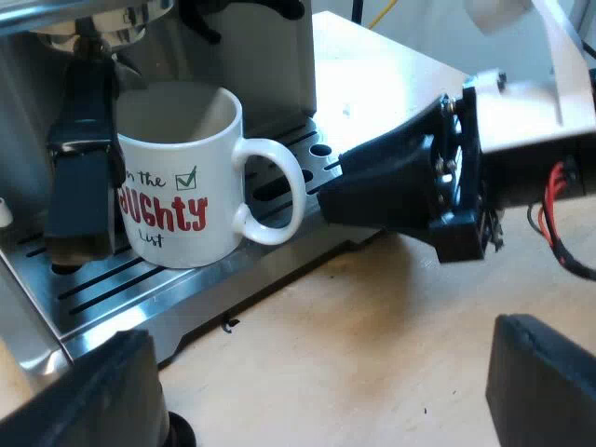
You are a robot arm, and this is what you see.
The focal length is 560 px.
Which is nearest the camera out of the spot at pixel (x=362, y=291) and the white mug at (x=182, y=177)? The white mug at (x=182, y=177) is closer to the camera.
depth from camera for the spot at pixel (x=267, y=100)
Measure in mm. Maybe 485 mm.
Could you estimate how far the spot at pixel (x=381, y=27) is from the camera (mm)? I'd say 1630 mm.
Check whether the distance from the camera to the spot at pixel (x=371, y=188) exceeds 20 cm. Yes.
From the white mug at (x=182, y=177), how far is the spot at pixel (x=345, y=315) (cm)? About 16.9 cm.
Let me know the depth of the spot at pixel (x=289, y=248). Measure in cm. I'd estimate 40.1 cm.
